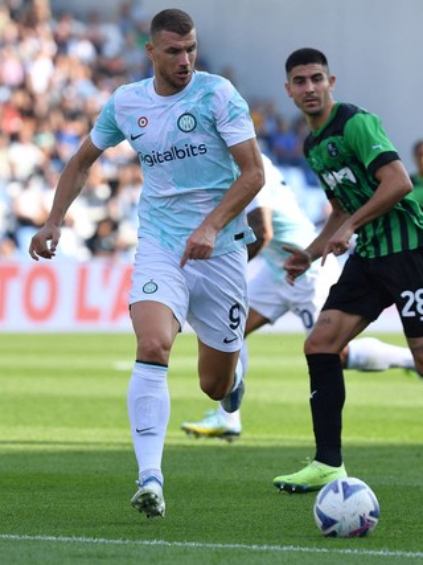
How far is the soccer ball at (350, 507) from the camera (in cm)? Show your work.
Edge pixels: (312, 509), (380, 509)
Real size ≈ 28.5 cm
Apparent size = 380 - 312 = 68 px
Focal length ≈ 3350 px
Distance = focal length · real size / apparent size = 3350 · 28.5 / 68 = 1404.0 cm
